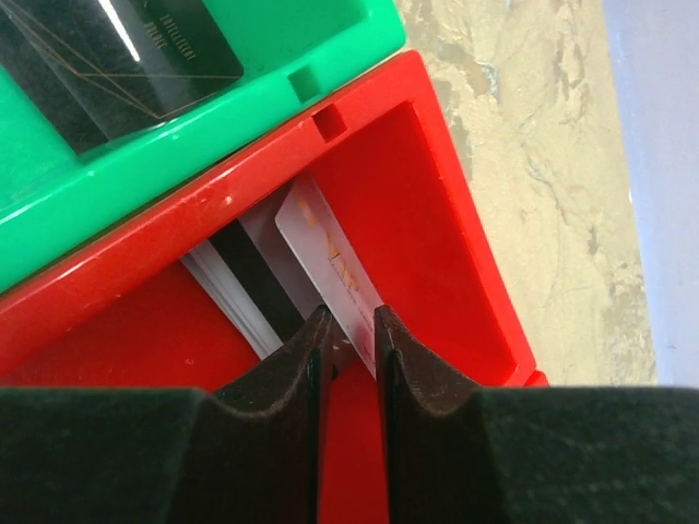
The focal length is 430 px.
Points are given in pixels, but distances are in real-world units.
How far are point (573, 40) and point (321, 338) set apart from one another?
287 mm

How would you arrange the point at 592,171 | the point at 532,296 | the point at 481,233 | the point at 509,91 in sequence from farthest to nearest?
the point at 592,171 → the point at 532,296 → the point at 509,91 → the point at 481,233

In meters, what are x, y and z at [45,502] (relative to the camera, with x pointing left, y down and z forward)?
(0.022, 0.016, 0.029)

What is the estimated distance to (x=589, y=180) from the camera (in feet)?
1.022

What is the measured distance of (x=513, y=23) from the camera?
24.8cm

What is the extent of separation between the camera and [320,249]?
0.172m

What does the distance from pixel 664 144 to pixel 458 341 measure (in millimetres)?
282

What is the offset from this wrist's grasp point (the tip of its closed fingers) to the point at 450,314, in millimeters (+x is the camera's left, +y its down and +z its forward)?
(-37, 2, 13)

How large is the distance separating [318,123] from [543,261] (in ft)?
0.776

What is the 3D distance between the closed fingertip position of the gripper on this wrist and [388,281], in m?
0.035

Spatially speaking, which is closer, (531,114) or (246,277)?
(246,277)

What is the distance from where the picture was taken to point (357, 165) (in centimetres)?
14.3

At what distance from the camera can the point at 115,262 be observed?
7.6cm

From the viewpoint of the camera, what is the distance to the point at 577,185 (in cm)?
30.4

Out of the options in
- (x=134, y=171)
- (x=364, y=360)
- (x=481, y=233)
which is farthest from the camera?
(x=364, y=360)

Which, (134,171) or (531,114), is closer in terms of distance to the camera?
(134,171)

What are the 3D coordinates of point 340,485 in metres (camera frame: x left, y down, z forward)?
(0.006, 0.076, 0.148)

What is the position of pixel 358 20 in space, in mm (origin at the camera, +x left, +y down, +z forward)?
(0, -60, 102)

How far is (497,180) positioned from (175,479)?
9.89 inches

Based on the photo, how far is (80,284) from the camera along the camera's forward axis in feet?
0.241

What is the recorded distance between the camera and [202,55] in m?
0.146

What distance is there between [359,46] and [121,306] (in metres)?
0.112

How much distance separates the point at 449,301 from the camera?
0.517 ft

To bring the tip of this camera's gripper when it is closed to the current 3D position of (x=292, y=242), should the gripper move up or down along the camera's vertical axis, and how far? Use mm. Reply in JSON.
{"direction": "up", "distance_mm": 25}

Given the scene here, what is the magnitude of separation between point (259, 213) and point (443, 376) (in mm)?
103

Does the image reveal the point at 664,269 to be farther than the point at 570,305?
Yes

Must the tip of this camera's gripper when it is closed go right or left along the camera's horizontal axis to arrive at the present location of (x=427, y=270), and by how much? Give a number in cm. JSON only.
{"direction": "right", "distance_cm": 2.7}
